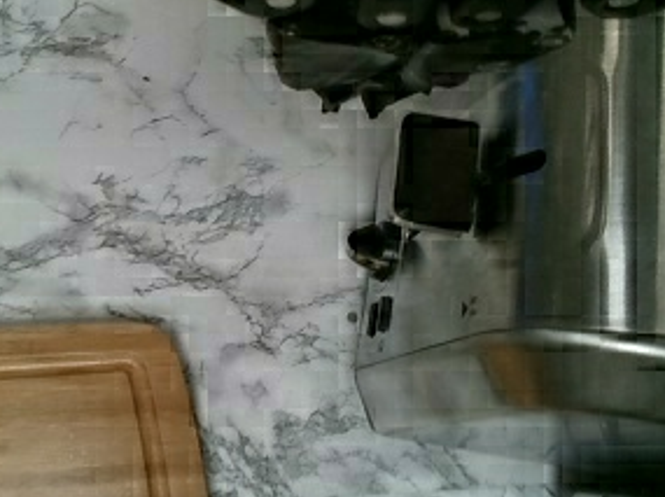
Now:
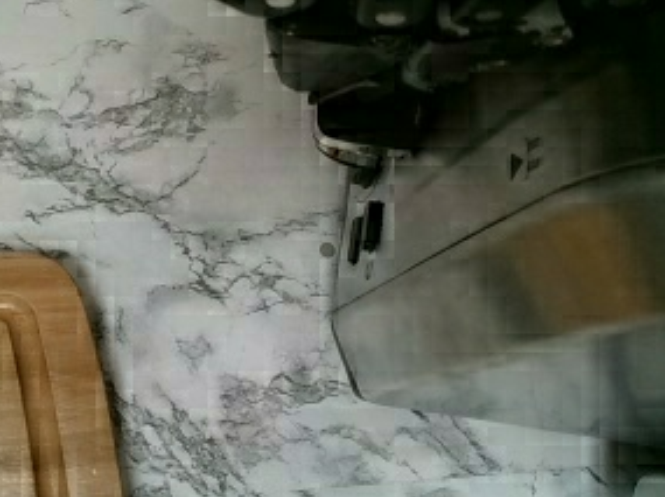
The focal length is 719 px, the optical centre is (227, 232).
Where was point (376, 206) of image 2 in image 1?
[387, 301]
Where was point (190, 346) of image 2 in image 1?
[251, 389]
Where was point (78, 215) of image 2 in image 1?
[171, 291]
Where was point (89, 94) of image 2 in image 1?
[178, 199]
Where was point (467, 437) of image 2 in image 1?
[454, 460]
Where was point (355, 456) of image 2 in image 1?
[371, 472]
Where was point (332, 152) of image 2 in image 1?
[355, 258]
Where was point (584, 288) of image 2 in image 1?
[501, 388]
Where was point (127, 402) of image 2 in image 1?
[206, 430]
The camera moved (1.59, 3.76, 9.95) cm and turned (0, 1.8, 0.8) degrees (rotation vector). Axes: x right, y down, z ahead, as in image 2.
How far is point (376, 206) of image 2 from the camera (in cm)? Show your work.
Match in image 1: (387, 301)
Lens distortion: small
With the camera's turn undone = (387, 301) rotated by (0, -1.8, -0.8) degrees = (364, 298)
Disparity in y = 298 - 206 = 92 px
Pixels from centre = 298 - 232 = 66 px
Depth = (focal length * move down - pixels from centre * move ahead) / disparity = (719 * 3.76 - 66 * 9.95) / 92 = (2703.44 - 656.7) / 92 = 2046.74 / 92 = 22.2 cm
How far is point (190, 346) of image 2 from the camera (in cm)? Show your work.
Match in image 1: (251, 389)
Lens distortion: small
With the camera's turn undone = (251, 389) rotated by (0, -1.8, -0.8) degrees = (231, 389)
Disparity in y = 389 - 346 = 43 px
Pixels from centre = 389 - 232 = 157 px
Depth = (focal length * move down - pixels from centre * move ahead) / disparity = (719 * 3.76 - 157 * 9.95) / 43 = (2703.44 - 1562.15) / 43 = 1141.29 / 43 = 26.5 cm
